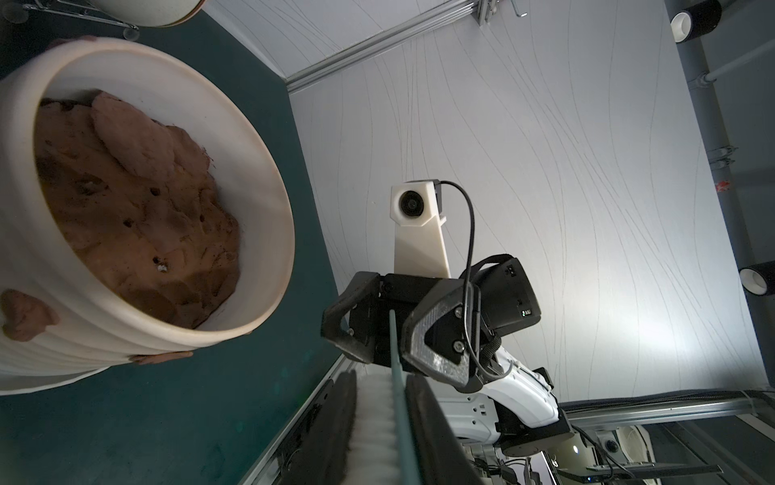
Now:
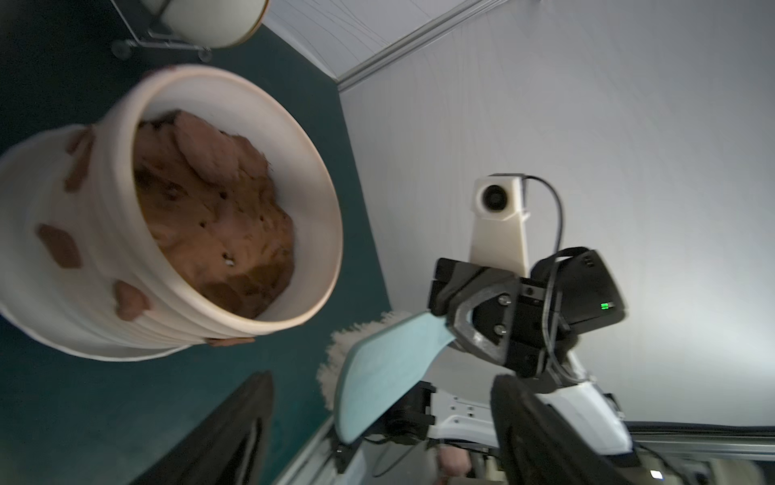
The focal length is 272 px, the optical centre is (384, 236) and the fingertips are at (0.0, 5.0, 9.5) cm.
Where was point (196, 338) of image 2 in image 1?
[119, 356]
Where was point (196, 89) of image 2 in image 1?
[120, 67]
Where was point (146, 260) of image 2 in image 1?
[52, 262]
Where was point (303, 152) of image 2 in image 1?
[251, 148]
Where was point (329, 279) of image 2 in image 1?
[280, 284]
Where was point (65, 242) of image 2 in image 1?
out of view
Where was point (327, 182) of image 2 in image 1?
[278, 181]
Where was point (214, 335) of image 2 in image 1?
[142, 351]
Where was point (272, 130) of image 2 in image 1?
[215, 123]
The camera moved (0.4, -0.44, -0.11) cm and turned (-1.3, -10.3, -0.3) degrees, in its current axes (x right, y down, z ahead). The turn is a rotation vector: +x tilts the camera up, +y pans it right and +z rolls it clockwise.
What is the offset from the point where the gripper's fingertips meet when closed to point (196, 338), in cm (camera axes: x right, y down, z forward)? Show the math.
In image 1: (119, 356)
Lens distortion: small
Without the rotation = (119, 356) rotated by (1.3, 10.3, 0.3) degrees = (202, 332)
Parallax in x = 202 - 196 = 6 px, too small to triangulate
Depth ~ 19.2 cm
Right of the camera ~ -13.3 cm
Down from the camera ~ 6.7 cm
From the fingertips = (right, down, depth) - fingertips = (-13.3, 6.7, 19.2) - (0.0, 5.0, 9.5) = (-13.3, 1.7, 9.7) cm
Would closing now pinch that exact spot? no
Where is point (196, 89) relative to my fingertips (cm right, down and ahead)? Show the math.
In image 1: (120, 67)
Lens distortion: small
Without the rotation = (120, 67) rotated by (1.3, 10.3, 0.3) degrees = (200, 81)
Parallax in y = 81 - 89 = -8 px, too small to triangulate
Depth ~ 20.1 cm
Right of the camera ~ -14.0 cm
Down from the camera ~ -10.3 cm
From the fingertips = (right, down, depth) - fingertips = (-14.0, -10.3, 20.1) - (0.0, 5.0, 9.5) = (-14.0, -15.3, 10.6) cm
Would closing now pinch that exact spot? no
